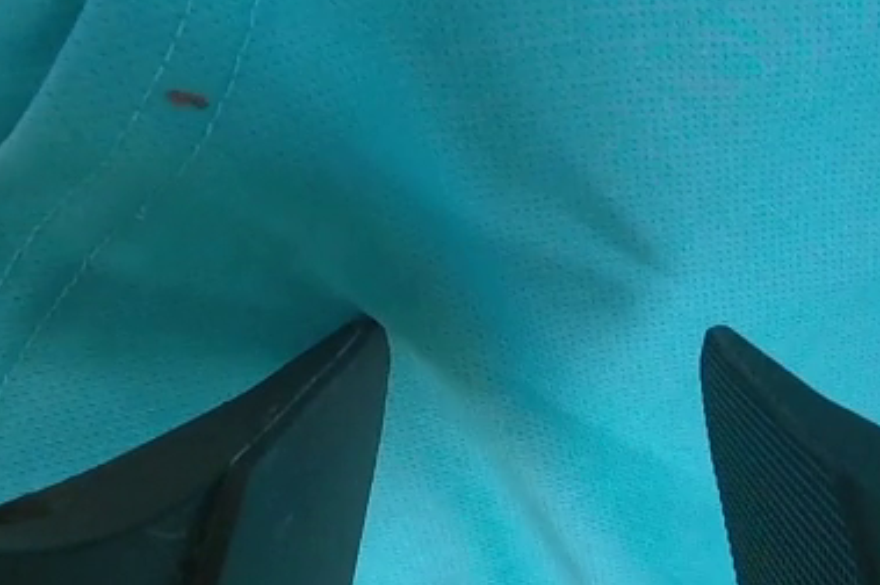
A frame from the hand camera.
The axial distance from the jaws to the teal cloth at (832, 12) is 3.2 cm.
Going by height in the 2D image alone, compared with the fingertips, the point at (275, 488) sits lower.
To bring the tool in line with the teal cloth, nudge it right.
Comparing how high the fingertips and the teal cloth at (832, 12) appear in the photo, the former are lower.
